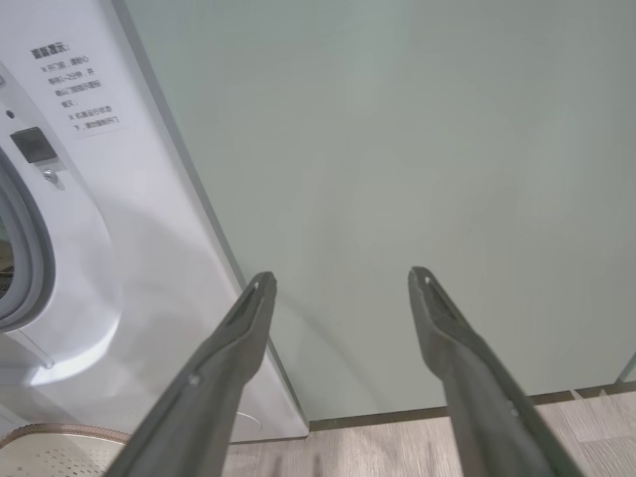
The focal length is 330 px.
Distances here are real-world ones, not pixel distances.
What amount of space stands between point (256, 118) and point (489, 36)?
0.141 metres

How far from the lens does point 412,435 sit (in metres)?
0.475

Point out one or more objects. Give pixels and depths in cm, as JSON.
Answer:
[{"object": "washing machine", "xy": [139, 219], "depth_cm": 24.6}, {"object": "grey drum gasket", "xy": [34, 231], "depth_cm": 27.7}, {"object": "pale green cabinet", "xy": [451, 132], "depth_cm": 20.2}]

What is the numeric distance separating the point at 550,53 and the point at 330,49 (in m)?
0.128

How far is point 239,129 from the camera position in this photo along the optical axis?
20.4 centimetres

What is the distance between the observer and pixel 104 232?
0.275 meters

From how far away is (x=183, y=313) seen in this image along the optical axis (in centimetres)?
30.7

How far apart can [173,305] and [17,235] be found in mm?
138

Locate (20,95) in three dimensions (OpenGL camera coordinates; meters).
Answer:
(-0.190, 0.091, -0.211)

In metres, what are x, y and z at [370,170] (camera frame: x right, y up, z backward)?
(0.035, 0.046, -0.219)

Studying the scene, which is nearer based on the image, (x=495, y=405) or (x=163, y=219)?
(x=495, y=405)

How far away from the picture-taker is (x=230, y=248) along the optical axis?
0.852 ft

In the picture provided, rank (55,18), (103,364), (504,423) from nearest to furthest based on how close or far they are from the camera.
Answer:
(504,423)
(55,18)
(103,364)

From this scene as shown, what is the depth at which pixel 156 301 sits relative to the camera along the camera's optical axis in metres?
0.298

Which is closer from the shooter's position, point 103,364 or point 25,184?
point 25,184

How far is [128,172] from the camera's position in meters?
0.223

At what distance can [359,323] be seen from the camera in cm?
31.4

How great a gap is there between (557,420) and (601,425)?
0.196 ft
